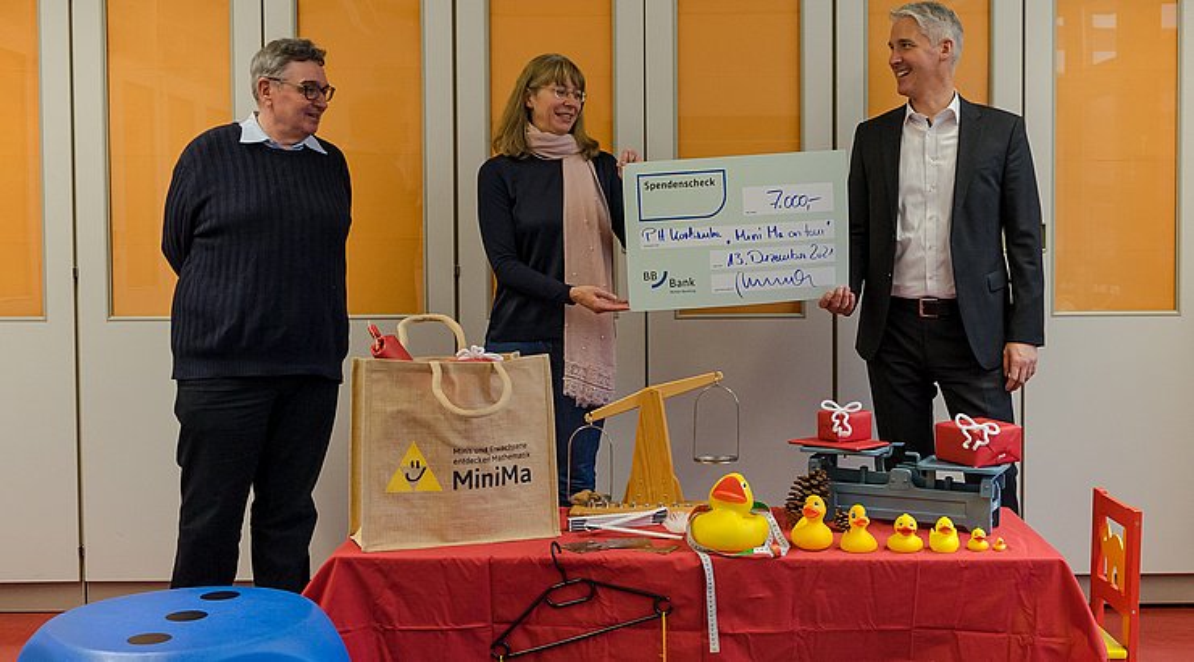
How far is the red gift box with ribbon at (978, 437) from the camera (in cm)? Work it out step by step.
Opposite edges: (934, 436), (1022, 447)
Real span ≈ 16.7 cm
Span in pixels = sqrt((1022 - 934)^2 + (447 - 436)^2) = 89 px
Focal length ≈ 1200 px
Depth = focal length * real span / span in pixels = 1200 * 16.7 / 89 = 225.2 cm
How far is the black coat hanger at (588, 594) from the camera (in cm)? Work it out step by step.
Opposite edges: (490, 643), (669, 642)
Real span ≈ 31.6 cm
Span in pixels = sqrt((669 - 490)^2 + (643 - 642)^2) = 179 px
Depth = focal length * real span / span in pixels = 1200 * 31.6 / 179 = 211.8 cm
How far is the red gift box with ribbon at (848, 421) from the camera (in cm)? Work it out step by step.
Opposite edges: (817, 421), (873, 421)
Real span ≈ 11.1 cm
Span in pixels = 873 - 817 = 56 px
Depth = focal length * real span / span in pixels = 1200 * 11.1 / 56 = 237.9 cm
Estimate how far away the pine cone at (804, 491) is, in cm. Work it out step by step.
Opposite edges: (783, 507), (829, 480)
Real span ≈ 10.2 cm
Span in pixels = sqrt((829 - 783)^2 + (507 - 480)^2) = 53 px
Depth = focal length * real span / span in pixels = 1200 * 10.2 / 53 = 230.9 cm
